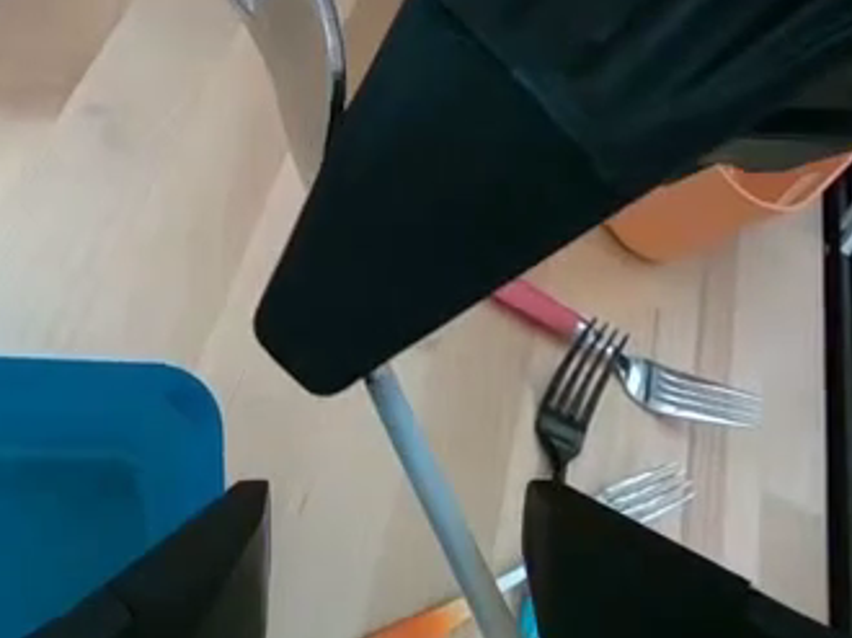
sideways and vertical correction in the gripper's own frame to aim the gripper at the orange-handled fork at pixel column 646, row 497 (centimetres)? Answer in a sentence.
It's 14 cm to the right and 13 cm down.

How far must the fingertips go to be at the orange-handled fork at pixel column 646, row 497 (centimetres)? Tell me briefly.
31 cm from the fingertips.

